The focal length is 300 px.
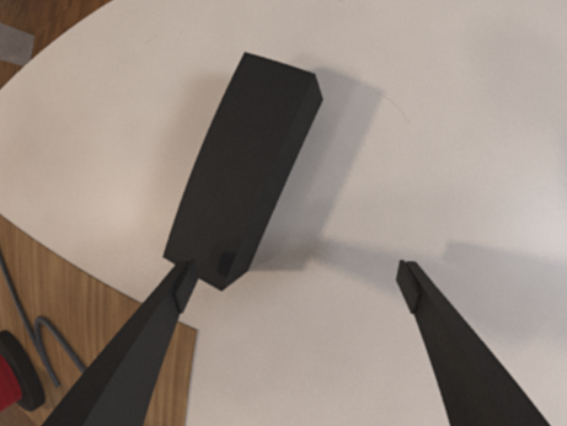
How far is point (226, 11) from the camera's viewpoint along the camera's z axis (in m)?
0.13

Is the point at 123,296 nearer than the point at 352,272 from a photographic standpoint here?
No

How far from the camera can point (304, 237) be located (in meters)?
0.13

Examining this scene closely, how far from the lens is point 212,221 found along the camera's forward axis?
0.11 meters

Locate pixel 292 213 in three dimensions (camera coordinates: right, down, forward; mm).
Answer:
(4, 0, 130)

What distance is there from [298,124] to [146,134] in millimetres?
87

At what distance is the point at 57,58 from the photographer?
16.1 centimetres

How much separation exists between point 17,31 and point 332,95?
2.03 m

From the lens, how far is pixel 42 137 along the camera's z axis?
0.545 ft

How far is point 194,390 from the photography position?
0.491 ft

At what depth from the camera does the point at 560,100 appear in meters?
0.10

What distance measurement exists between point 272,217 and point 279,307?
42 millimetres

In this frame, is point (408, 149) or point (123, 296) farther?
point (123, 296)

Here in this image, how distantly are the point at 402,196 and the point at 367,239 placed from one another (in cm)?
2.4

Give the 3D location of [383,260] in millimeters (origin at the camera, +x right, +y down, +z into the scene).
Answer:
(43, 20, 123)

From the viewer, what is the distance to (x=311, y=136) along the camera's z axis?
12.6cm

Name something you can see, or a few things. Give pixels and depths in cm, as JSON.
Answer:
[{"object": "block", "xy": [242, 168], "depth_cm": 10.2}]
